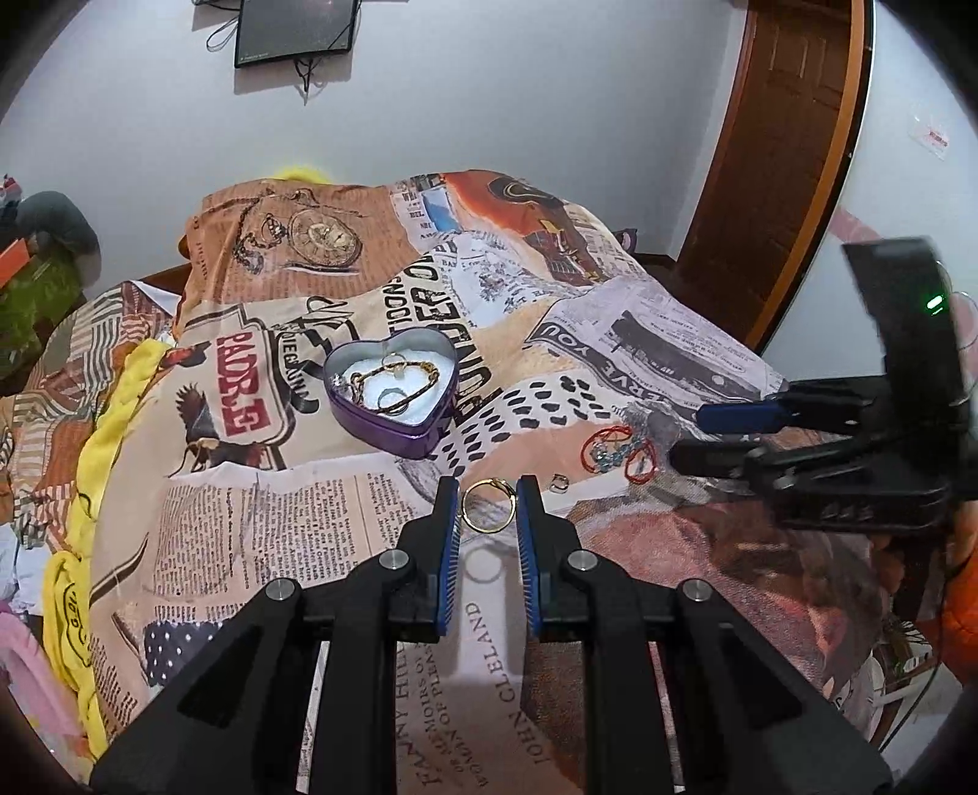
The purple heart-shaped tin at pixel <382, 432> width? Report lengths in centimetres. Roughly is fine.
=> 9cm.
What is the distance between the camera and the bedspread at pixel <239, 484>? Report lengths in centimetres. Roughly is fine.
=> 20cm.
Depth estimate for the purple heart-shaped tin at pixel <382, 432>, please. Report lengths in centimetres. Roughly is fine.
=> 24cm.
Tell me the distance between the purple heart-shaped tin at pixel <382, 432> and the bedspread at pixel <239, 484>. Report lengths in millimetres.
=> 106mm.
